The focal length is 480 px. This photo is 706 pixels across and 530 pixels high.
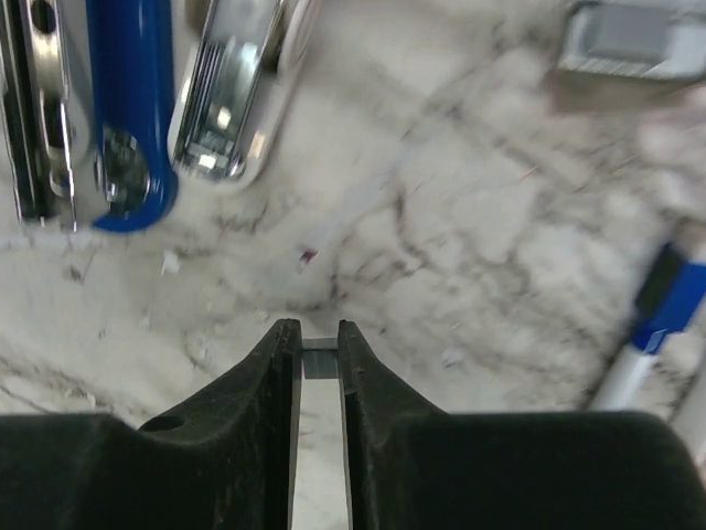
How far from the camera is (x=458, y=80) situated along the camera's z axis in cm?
12.9

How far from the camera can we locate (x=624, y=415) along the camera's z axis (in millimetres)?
35

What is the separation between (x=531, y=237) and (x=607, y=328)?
0.04 metres

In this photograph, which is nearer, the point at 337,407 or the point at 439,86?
the point at 439,86

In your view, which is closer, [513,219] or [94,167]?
[94,167]

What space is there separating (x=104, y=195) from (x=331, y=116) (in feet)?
0.22

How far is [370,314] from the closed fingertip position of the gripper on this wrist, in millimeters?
21

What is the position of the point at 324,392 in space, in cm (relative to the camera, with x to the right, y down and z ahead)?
(-1.1, 4.8, 17.9)

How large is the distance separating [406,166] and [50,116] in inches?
3.61

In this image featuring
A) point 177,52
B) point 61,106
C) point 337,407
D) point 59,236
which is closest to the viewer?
point 61,106

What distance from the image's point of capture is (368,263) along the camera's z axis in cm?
15.4

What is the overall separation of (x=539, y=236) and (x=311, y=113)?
0.08 meters

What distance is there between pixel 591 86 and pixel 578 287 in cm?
6.0

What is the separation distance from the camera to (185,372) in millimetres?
179

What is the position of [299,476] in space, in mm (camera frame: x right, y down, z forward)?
(-23, 89, 199)

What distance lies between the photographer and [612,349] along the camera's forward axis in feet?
0.53

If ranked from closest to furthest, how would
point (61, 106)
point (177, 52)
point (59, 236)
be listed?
point (61, 106) < point (177, 52) < point (59, 236)

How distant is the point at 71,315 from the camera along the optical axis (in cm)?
17.1

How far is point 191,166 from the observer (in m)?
0.13

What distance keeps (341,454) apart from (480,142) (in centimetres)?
13.0

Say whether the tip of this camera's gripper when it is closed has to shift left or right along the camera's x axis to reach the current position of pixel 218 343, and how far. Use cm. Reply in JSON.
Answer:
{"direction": "left", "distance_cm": 3.8}

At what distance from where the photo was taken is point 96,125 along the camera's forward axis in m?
0.12

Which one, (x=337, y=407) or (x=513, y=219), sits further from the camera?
(x=337, y=407)

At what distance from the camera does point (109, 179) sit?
0.14 metres

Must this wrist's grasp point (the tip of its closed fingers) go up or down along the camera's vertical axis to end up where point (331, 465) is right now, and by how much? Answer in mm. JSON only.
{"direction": "down", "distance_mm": 62}

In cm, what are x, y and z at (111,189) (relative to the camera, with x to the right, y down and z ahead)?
(-7.0, -2.2, 13.6)

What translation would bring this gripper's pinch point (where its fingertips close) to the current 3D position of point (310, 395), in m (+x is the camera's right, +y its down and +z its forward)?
(-0.005, 0.029, 0.031)
